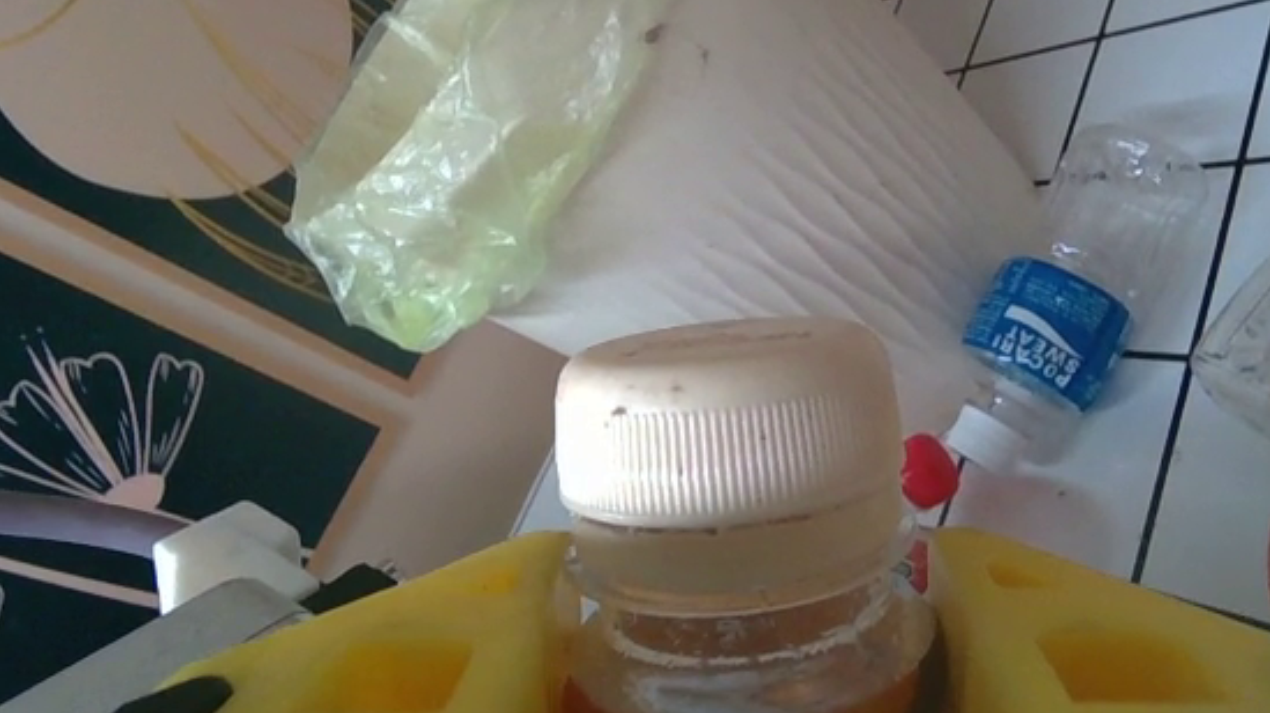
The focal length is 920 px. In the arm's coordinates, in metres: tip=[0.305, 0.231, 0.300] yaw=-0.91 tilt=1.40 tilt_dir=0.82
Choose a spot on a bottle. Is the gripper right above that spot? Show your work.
Bottle: pixel (752, 653)
Going straight down, the gripper lands at: (755, 583)
Gap right in the image ≈ 0.009 m
Gap up in the image ≈ -0.013 m
Image right, in the arm's axes = (cos(yaw), sin(yaw)) = (cos(-0.91), sin(-0.91)) = (0.614, -0.790)
Image up, in the arm's axes = (-sin(yaw), cos(yaw)) = (0.790, 0.614)
Move = gap right × image right + gap up × image up = 0.009 × (0.614, -0.790) + (-0.013) × (0.790, 0.614) = (-0.005, -0.015) m
Target = tip + move = (0.305, 0.231) + (-0.005, -0.015) = (0.300, 0.216) m
Length of the move = √((-0.005)² + (-0.015)²) = 0.016 m
Lined up (within 0.02 m)? 0.016 < 0.02, so yes
